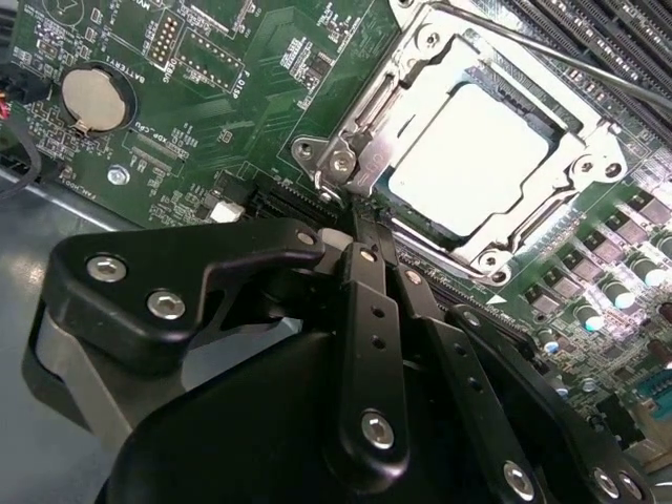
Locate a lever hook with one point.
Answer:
(329, 193)

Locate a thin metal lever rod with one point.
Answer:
(587,66)

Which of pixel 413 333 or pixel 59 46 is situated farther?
pixel 59 46

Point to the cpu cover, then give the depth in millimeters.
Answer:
(414, 80), 127 millimeters

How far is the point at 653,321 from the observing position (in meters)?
0.181

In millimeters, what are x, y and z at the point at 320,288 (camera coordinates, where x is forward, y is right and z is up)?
(112, -4, -10)

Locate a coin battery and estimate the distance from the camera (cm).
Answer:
[92,98], 13.3 cm

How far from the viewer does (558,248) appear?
0.163 meters

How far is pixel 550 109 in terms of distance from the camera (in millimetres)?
134

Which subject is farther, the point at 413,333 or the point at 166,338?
the point at 413,333

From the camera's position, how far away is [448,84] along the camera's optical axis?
127 millimetres

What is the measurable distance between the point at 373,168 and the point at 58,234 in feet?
0.364

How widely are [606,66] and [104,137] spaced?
16.7 centimetres

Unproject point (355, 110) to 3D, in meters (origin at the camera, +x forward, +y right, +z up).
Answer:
(0.134, 0.007, 0.045)

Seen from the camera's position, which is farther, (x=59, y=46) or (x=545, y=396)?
(x=59, y=46)

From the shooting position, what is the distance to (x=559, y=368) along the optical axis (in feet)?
0.647

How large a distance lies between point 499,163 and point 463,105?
2.4cm

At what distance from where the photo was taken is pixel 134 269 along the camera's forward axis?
0.242ft

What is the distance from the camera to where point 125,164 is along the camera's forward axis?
5.91 inches

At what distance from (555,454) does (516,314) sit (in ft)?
0.340

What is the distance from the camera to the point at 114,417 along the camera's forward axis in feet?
0.205
